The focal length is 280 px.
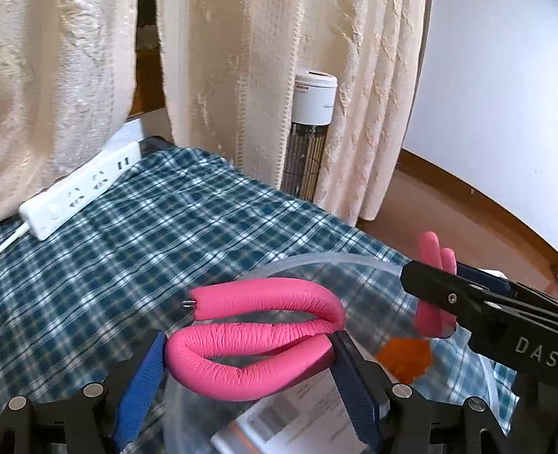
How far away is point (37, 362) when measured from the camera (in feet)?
0.452

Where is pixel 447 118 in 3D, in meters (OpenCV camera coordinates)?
(1.396, -0.920, 1.898)

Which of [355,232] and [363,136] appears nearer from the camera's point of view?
[355,232]

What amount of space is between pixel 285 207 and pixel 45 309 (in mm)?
268

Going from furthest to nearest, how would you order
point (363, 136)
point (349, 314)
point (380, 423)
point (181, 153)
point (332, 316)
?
point (363, 136)
point (181, 153)
point (349, 314)
point (332, 316)
point (380, 423)

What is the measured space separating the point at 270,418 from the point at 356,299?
0.132 meters

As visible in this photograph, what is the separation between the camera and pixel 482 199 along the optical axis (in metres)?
1.988

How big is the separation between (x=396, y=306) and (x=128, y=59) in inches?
15.11

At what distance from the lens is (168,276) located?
225 millimetres

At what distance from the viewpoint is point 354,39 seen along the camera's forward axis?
1.929 feet

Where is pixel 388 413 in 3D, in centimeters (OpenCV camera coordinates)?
(3.4, 5.3, 6.5)

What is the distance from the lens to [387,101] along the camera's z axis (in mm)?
1079

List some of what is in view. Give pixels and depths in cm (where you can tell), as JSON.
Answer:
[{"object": "small block", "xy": [405, 355], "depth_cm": 15.8}, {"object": "tabletop", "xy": [163, 242], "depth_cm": 25.6}, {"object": "box", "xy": [291, 448], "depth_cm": 11.3}, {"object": "clear bowl", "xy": [337, 264]}]

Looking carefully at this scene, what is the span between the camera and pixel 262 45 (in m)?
0.365

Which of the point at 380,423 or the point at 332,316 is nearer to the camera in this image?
the point at 380,423

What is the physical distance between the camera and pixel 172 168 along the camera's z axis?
1.175 feet

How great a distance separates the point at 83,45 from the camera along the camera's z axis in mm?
177

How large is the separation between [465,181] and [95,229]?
258.4 cm
